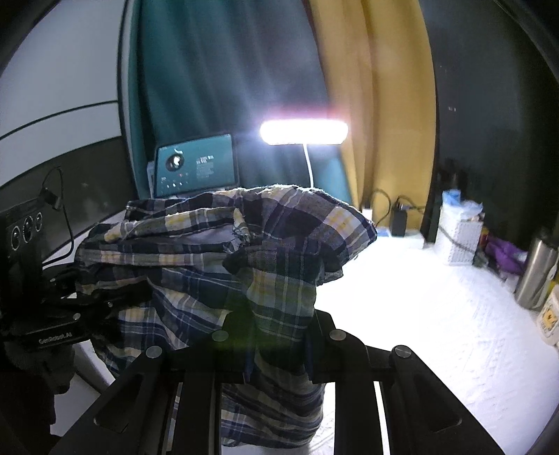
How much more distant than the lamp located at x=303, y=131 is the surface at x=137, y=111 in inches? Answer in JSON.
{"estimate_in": 4.5}
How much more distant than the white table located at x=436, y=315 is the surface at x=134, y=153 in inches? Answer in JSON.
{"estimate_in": 9.2}
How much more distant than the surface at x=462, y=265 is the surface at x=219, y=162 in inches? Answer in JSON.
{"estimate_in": 6.1}
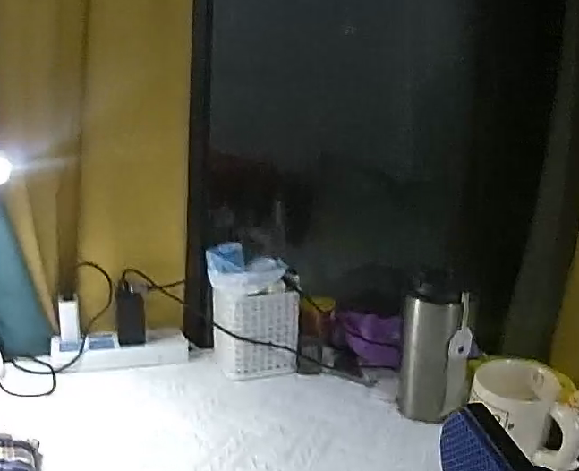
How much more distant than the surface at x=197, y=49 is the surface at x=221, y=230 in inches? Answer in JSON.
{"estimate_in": 4.5}
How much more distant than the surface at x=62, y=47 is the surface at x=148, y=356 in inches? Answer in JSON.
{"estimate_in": 4.2}
